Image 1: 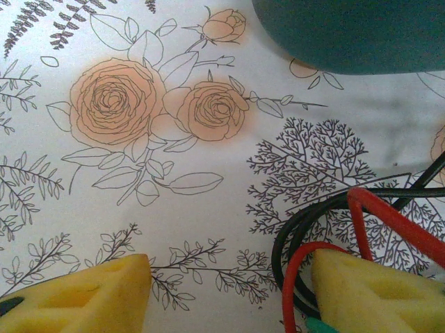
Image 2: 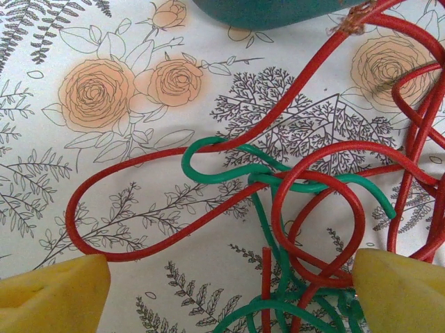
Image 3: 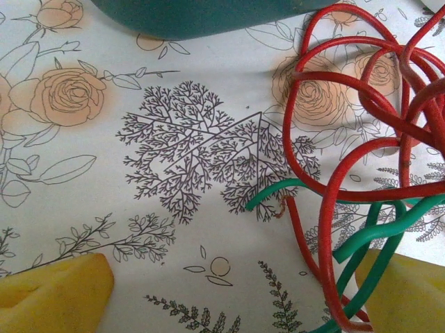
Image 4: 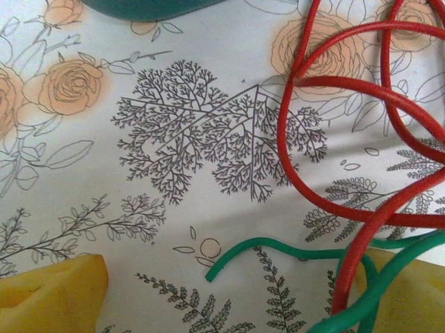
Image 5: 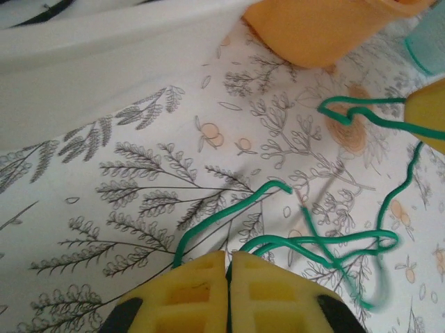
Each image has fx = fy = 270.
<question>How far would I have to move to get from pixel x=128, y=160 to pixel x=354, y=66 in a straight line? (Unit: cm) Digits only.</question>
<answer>20.3</answer>
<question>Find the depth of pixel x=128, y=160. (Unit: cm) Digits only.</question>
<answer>11.2</answer>
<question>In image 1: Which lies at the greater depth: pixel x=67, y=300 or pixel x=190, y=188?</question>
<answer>pixel x=190, y=188</answer>
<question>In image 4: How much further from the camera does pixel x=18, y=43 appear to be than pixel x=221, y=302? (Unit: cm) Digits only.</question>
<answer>2.6</answer>
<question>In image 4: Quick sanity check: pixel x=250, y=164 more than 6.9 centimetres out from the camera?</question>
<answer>yep</answer>
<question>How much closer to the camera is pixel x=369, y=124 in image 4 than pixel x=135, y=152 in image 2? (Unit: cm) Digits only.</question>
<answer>2.3</answer>
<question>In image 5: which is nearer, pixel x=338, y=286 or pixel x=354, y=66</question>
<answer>pixel x=338, y=286</answer>
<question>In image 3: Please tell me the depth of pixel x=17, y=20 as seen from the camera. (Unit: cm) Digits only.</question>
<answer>11.1</answer>
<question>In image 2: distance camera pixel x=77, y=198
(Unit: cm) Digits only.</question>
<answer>12.4</answer>
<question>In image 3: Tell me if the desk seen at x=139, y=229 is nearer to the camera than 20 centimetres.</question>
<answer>yep</answer>
